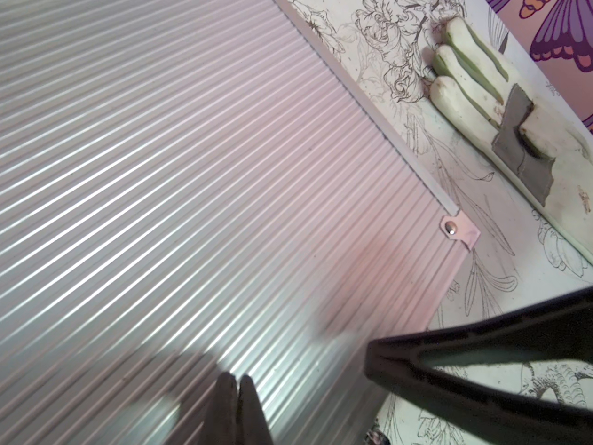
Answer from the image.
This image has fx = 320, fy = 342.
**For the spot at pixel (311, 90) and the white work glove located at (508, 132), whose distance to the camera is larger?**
white work glove located at (508, 132)

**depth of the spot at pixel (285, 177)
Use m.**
0.126

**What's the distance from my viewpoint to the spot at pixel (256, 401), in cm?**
7.6

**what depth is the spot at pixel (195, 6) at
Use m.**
0.130

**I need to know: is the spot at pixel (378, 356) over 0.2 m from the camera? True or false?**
False

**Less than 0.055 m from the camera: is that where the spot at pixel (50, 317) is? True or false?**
False

